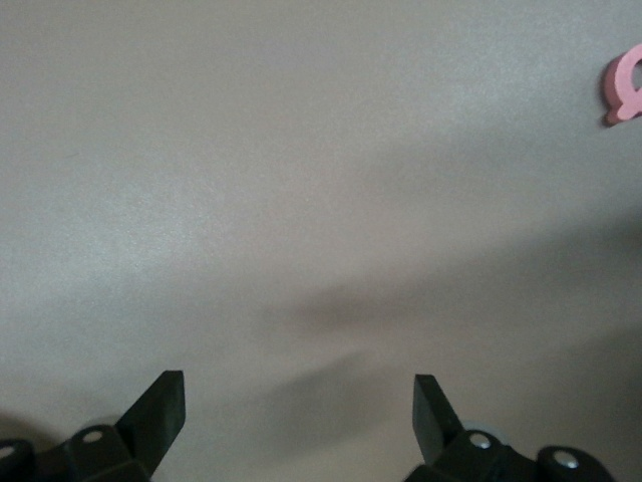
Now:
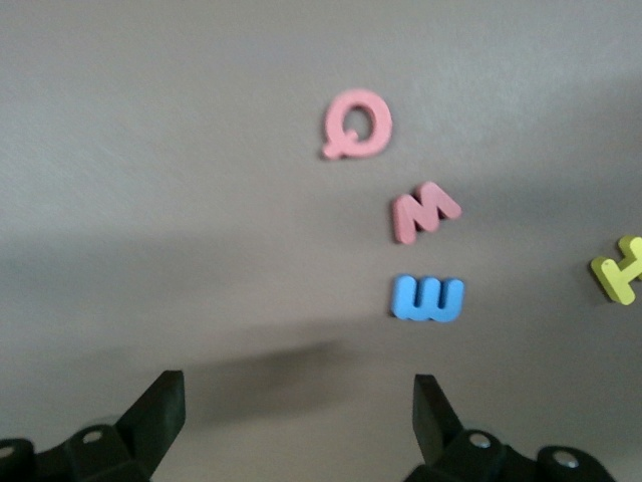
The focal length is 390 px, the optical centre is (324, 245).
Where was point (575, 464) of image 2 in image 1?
on the gripper
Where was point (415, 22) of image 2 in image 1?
out of view
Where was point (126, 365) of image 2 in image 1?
[454, 372]
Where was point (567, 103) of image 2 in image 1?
out of view
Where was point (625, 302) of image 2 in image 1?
out of view
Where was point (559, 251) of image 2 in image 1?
out of view
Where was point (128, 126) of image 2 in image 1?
[416, 149]
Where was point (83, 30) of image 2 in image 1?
[362, 76]
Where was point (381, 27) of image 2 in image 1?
out of view
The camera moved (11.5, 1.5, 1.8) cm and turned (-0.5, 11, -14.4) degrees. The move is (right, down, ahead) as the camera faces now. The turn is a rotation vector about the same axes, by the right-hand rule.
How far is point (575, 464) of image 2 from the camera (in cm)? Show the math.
Same point in image 1: it moves with the camera, so can't triangulate
Depth ≈ 9.3 cm
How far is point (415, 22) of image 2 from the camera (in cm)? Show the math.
Same point in image 1: out of view, so can't triangulate
Depth ≈ 19.5 cm
